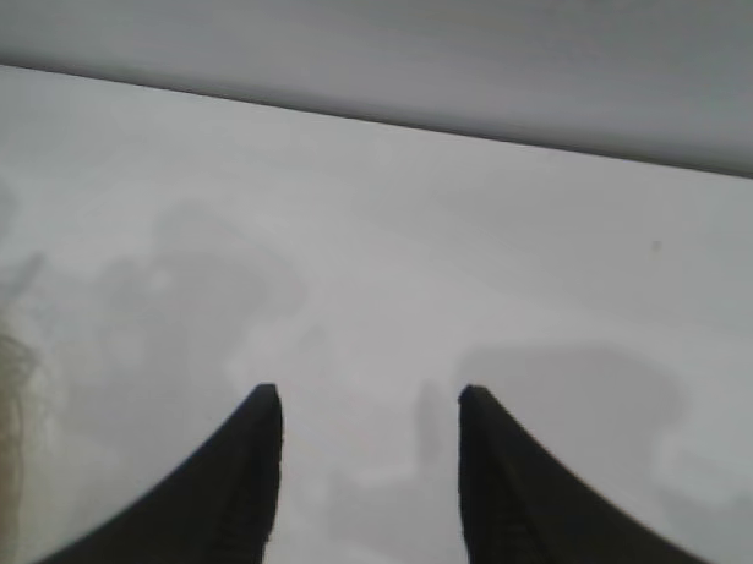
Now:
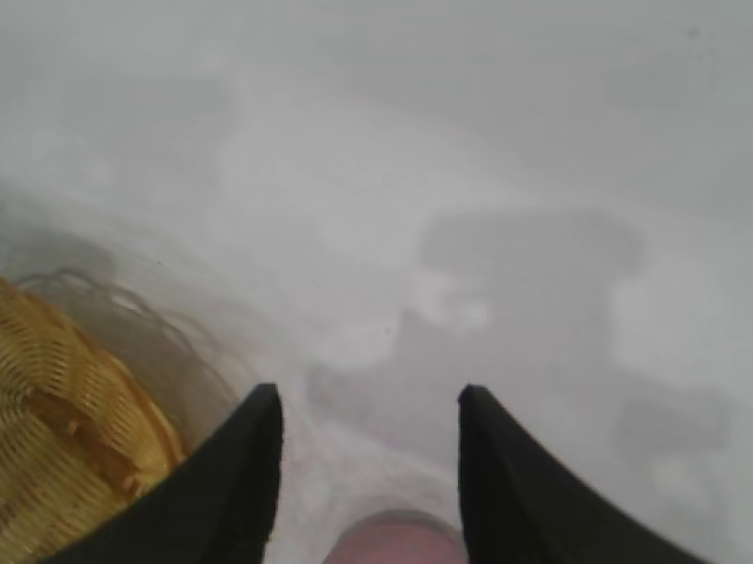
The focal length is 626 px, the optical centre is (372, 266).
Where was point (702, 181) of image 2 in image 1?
[692, 394]
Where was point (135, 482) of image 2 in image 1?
out of view
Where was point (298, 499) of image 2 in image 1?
out of view
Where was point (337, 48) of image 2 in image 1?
[323, 283]
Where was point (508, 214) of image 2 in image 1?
hidden
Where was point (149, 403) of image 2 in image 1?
out of view
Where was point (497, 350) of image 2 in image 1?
out of view
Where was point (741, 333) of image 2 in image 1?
out of view
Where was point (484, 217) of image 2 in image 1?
hidden
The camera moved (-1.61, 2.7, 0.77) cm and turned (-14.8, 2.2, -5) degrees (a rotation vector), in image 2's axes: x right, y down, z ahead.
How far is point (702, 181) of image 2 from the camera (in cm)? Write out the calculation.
In image 1: (692, 394)
Lens distortion: small
Without the rotation = (692, 394) rotated by (14.8, -2.2, 5) degrees = (650, 255)
Shift in y = 255 - 181 = 74 px
Pixels from centre = 255 - 266 = -11 px
Depth = (focal length * move down - pixels from centre * move ahead) / shift = (626 * 2.7 - (-11) * 0.77) / 74 = (1690.2 - (-8.47)) / 74 = 1698.67 / 74 = 23.0 cm
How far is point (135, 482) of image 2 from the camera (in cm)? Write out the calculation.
In image 1: out of view, so can't triangulate
Depth: about 26.6 cm
